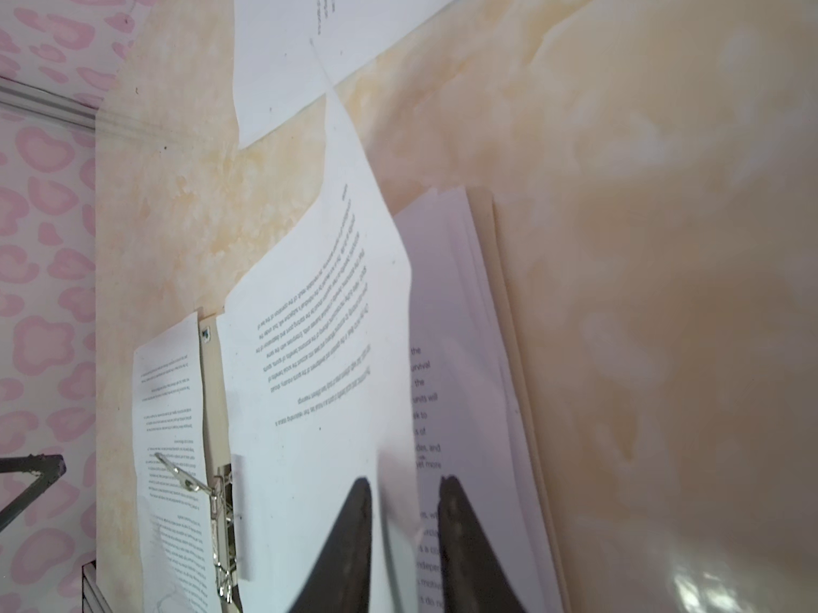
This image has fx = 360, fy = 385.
the thin white paper sheet at [312, 323] left/right of gripper = Left
the thin white paper sheet at [312, 323] forward separation from the fingertips along the gripper's pointing direction = 11.1 centimetres
